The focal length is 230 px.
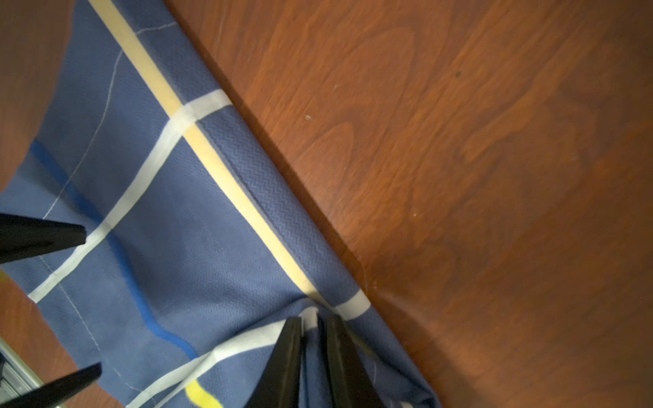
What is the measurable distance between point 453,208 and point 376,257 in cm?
3.7

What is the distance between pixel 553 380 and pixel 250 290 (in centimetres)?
13.7

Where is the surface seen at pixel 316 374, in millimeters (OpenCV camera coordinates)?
(-1, 56, 79)

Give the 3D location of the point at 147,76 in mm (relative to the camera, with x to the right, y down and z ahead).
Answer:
(-77, -53, 104)

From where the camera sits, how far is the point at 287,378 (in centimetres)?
6.1

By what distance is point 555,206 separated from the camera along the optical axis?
3.29 inches

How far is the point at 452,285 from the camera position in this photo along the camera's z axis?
0.099 metres

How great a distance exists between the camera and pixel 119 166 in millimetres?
122

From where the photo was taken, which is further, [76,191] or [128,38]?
[76,191]

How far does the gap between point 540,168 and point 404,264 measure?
59mm

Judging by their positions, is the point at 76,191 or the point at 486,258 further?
the point at 76,191

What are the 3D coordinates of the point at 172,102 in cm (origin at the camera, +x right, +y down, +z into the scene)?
(-6.5, -4.2, 10.3)

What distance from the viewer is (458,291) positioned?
98 mm

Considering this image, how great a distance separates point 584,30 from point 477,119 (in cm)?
3.6

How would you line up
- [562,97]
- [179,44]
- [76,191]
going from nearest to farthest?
[562,97] → [179,44] → [76,191]

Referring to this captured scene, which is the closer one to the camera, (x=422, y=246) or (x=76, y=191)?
(x=422, y=246)

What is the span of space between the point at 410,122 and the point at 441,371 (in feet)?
0.353

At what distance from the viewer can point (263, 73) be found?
0.328 ft

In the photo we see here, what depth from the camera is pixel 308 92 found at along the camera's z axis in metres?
0.097

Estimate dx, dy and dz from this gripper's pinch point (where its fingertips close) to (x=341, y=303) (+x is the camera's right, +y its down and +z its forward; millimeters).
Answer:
(10, -9, 6)

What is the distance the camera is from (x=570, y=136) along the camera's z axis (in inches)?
3.09

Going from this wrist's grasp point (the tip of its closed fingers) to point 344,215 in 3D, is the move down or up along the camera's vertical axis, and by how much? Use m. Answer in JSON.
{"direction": "up", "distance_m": 0.045}

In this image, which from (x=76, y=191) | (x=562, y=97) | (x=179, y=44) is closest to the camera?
(x=562, y=97)

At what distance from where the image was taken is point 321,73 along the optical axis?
0.094 m

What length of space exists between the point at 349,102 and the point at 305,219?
0.050m

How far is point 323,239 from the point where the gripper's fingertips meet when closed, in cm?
3.6

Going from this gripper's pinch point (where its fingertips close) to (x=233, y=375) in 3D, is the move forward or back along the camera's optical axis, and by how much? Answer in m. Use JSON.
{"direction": "forward", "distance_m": 0.028}
